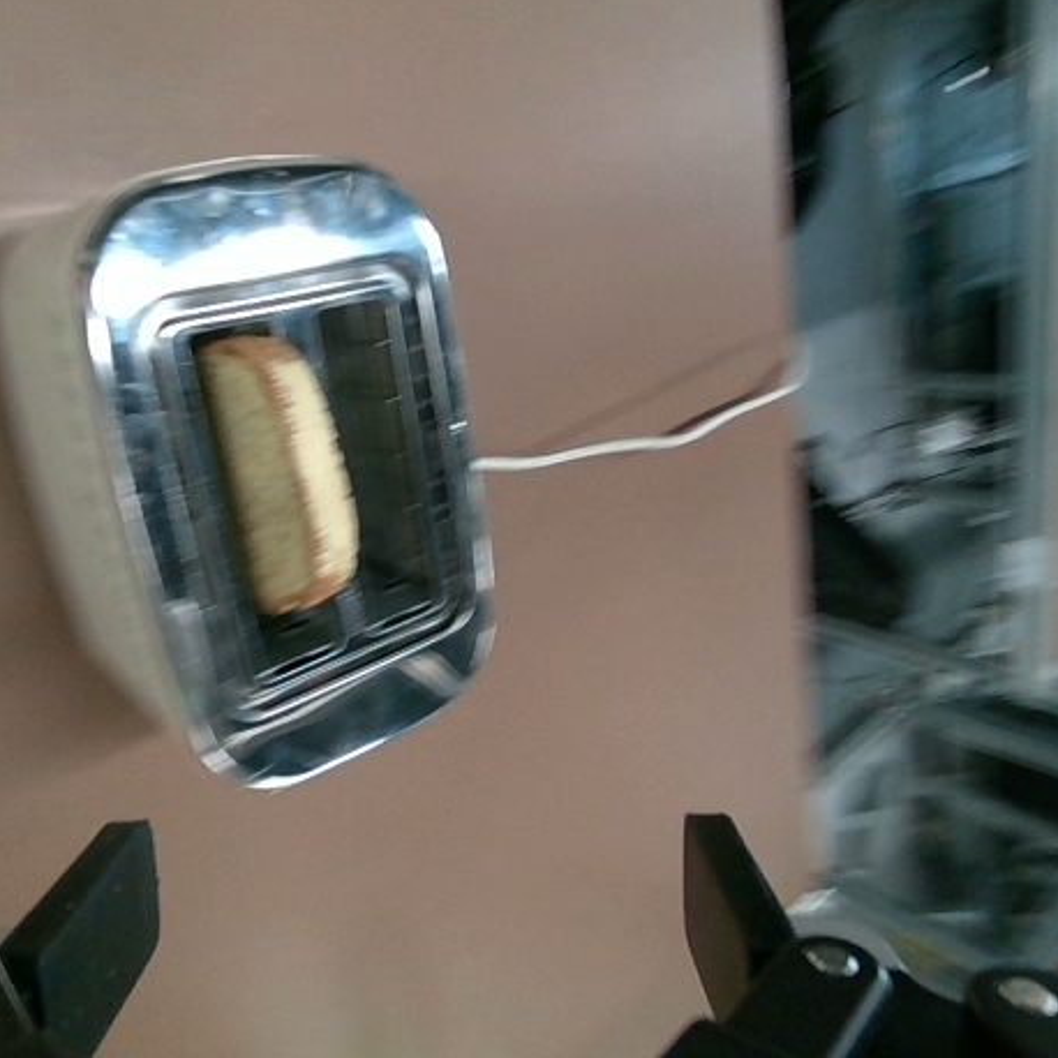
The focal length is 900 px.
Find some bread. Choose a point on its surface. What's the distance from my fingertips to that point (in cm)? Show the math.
Where the fingertips would meet: at (422, 832), depth ≈ 16.4 cm
Bread: at (280, 502), depth ≈ 32.1 cm
Ahead = object depth - fingertip depth = 32.1 - 16.4 = 15.7 cm
Right of the fingertips ≈ -6.1 cm
Down from the fingertips ≈ -6.1 cm
Total distance = sqrt(ahead^2 + right^2 + down^2) = sqrt(15.7^2 + (-6.1)^2 + (-6.1)^2) = 17.9 cm
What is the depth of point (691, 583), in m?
0.792
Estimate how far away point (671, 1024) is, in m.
0.896
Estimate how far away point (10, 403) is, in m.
0.437
